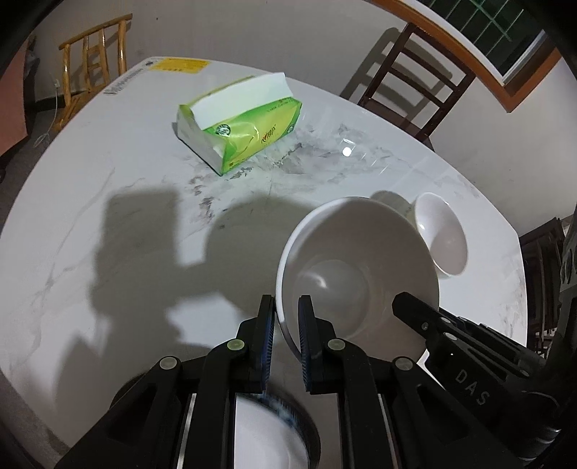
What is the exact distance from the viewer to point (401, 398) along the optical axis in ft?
0.163

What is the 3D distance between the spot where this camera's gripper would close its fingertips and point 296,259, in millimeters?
31

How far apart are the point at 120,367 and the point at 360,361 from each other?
0.706 feet

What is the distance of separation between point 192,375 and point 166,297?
0.143m

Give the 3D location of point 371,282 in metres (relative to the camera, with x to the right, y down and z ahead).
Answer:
(0.067, 0.030, 0.166)

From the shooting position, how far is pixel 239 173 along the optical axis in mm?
250

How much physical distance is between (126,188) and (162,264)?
0.110 m

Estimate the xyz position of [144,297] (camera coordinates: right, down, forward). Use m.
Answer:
(-0.136, 0.049, 0.176)

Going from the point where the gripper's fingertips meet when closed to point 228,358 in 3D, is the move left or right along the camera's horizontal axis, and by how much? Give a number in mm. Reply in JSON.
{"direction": "left", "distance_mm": 21}

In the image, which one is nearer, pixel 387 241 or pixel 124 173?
pixel 387 241

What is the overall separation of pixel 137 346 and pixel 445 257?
0.386 metres

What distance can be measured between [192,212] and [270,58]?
2.998 feet

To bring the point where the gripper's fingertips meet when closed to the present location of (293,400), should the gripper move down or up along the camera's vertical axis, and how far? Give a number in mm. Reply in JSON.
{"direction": "down", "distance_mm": 100}

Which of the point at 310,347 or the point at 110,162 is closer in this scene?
the point at 310,347

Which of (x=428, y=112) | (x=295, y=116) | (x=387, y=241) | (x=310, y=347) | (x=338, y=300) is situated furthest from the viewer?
(x=428, y=112)

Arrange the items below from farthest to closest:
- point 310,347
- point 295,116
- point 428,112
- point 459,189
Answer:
point 428,112
point 459,189
point 295,116
point 310,347

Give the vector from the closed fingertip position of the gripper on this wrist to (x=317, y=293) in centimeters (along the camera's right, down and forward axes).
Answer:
(2.4, 0.4, 4.2)

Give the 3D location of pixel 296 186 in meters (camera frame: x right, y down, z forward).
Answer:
(0.011, -0.071, 0.263)

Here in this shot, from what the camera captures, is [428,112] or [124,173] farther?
[428,112]

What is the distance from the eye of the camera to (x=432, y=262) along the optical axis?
12.7 centimetres

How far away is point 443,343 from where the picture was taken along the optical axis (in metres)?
0.077

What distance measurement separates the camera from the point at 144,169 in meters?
0.219

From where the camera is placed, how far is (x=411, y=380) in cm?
5.4

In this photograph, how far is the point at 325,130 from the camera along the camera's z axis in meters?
0.321

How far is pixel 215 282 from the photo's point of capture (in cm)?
20.0

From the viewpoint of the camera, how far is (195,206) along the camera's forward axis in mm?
221

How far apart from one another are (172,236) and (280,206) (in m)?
0.122
